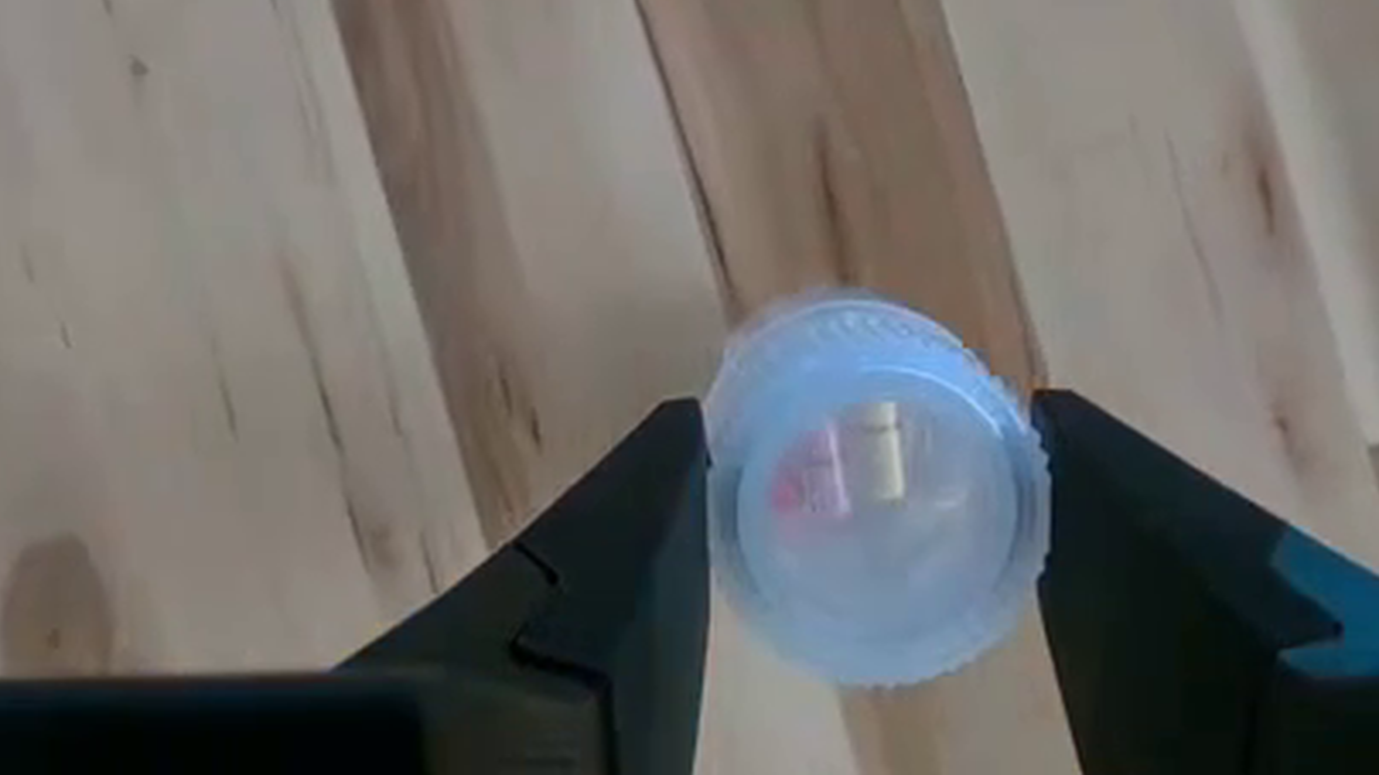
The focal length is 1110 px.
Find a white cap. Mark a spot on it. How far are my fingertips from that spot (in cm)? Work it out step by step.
Where the fingertips would meet: at (872, 442), depth ≈ 10.9 cm
White cap: at (875, 496), depth ≈ 9.4 cm
Forward = object depth - fingertip depth = 9.4 - 10.9 = -1.5 cm
Right of the fingertips ≈ -0.1 cm
Down from the fingertips ≈ 0.2 cm
Straight-line distance = sqrt(forward^2 + right^2 + down^2) = sqrt((-1.5)^2 + (-0.1)^2 + 0.2^2) = 1.5 cm
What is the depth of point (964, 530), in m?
0.093
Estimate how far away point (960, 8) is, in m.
0.167
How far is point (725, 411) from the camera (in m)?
0.098
